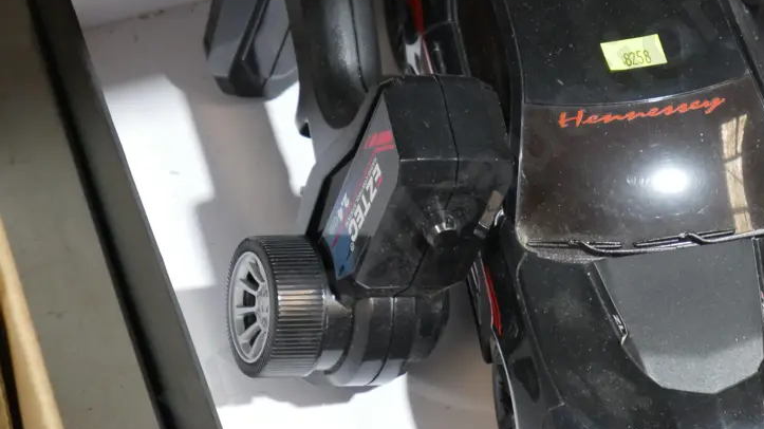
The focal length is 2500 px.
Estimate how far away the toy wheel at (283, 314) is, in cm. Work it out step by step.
Endpoints: (276, 236), (276, 377)
True span ≈ 4.8 cm
Span in the image = 377 - 236 = 141 px
Distance = focal length × true span / span in the image = 2500 × 4.8 / 141 = 85.1 cm
